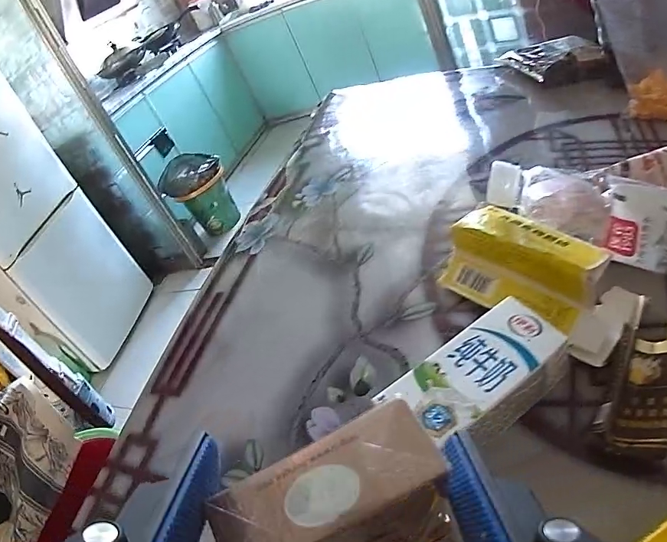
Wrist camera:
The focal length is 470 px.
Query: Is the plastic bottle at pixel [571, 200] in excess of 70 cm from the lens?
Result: no
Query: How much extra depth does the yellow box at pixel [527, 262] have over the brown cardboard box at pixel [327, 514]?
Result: approx. 20.7 cm
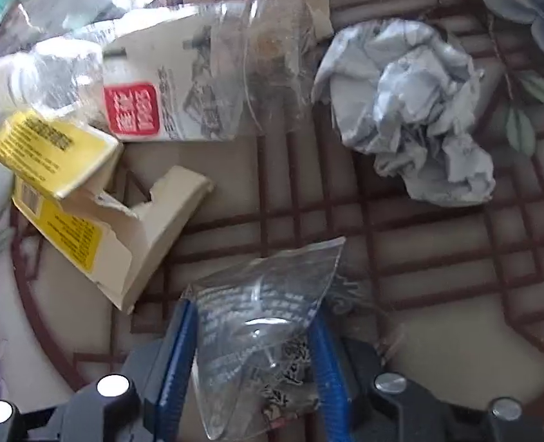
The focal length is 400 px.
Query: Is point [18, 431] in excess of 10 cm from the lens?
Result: no
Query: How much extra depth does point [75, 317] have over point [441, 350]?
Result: approx. 5.8 cm
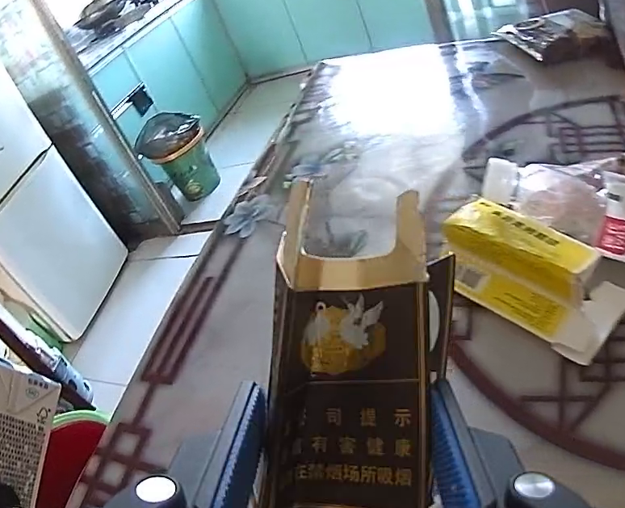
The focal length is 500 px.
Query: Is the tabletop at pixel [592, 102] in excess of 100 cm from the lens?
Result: no
